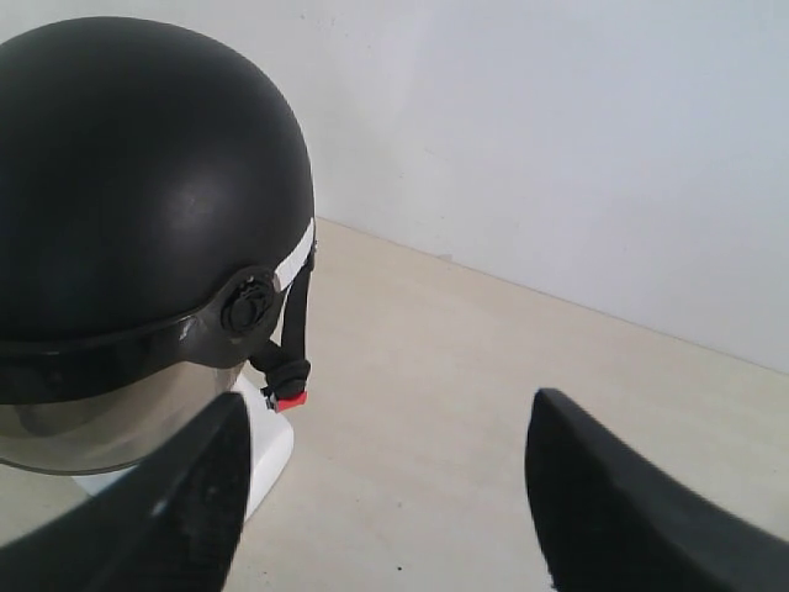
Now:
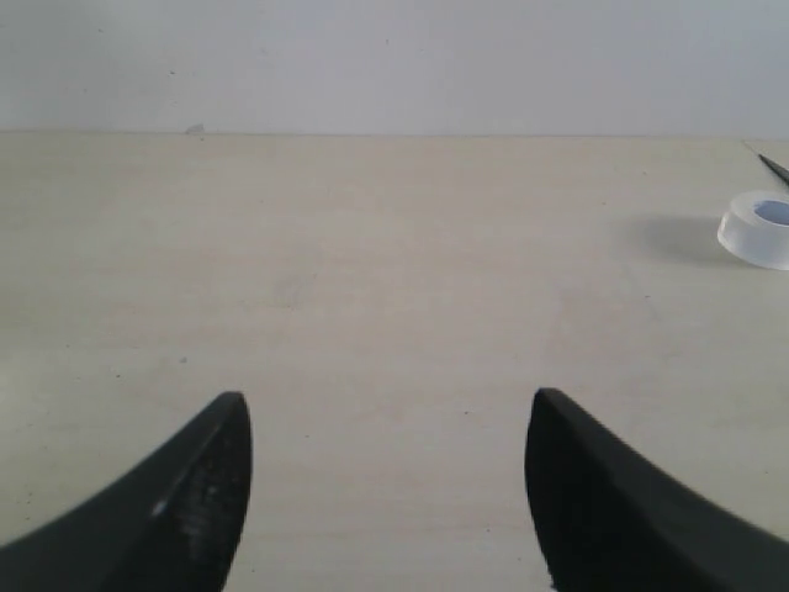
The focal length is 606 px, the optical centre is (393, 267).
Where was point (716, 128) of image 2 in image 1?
out of view
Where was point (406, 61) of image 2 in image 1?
[635, 268]
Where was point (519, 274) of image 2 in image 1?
hidden
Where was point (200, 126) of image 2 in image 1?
[450, 255]
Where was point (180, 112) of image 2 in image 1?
[439, 243]
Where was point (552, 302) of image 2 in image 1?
hidden
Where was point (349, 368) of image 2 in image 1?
[508, 563]
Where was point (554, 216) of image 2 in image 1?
[721, 467]
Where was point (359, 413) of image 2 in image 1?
out of view
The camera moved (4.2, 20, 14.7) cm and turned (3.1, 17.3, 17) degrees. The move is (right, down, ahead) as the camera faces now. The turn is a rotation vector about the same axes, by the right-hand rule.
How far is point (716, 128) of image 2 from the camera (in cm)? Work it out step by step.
Same point in image 1: out of view, so can't triangulate
Estimated depth ≈ 64.1 cm
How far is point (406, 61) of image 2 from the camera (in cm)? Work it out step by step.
Same point in image 1: (635, 268)
Lens distortion: small
With the camera's turn undone = (635, 268) rotated by (-3.1, -17.3, -17) degrees = (438, 259)
Disparity in y = 259 − 61 = 198 px
Pixels from centre = 259 − 267 = -8 px
Depth = (focal length × move down − pixels from centre × move ahead) ÷ disparity = (606 × 20 − (-8) × 14.7) ÷ 198 = (12120 − (-117.6)) ÷ 198 = 12237.6 ÷ 198 = 61.8 cm
